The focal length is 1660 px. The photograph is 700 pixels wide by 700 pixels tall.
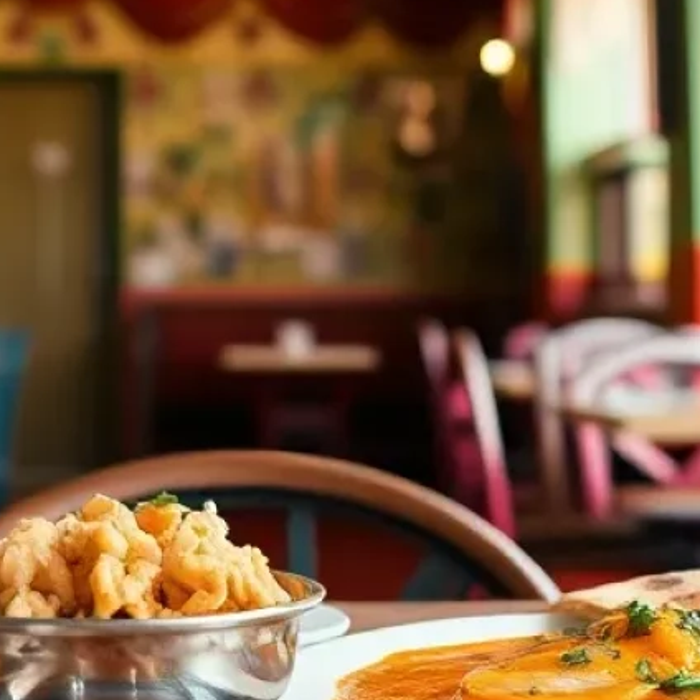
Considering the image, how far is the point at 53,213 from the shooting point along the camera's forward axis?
9.78 meters

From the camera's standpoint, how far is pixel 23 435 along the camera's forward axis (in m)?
9.80

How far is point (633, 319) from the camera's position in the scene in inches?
266

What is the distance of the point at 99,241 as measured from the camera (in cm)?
981

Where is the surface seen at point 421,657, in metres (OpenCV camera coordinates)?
(0.04, 0.19, 1.04)

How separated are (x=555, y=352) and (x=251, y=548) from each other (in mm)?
4079

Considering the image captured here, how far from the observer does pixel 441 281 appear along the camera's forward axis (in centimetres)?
980

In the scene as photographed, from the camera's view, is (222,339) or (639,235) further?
(222,339)

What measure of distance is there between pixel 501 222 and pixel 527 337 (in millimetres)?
2849

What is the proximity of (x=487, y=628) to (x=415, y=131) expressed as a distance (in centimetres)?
877

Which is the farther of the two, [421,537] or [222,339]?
[222,339]

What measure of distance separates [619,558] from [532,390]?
125cm

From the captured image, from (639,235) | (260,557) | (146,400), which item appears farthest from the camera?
(146,400)

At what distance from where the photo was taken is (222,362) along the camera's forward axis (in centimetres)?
940

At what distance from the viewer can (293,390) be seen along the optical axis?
30.2ft

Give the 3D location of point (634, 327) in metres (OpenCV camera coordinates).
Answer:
(0.99, -0.08, 5.86)

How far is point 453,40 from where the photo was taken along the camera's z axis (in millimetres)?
9770

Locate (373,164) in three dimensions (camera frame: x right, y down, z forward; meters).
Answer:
(0.14, -1.10, 9.76)

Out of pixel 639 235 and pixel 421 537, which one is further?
pixel 639 235

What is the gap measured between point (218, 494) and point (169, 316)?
7.92 metres

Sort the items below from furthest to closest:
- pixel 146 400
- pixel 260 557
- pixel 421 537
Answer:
pixel 146 400, pixel 421 537, pixel 260 557

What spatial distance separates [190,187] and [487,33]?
1986mm

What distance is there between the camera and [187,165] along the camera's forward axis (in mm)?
9666
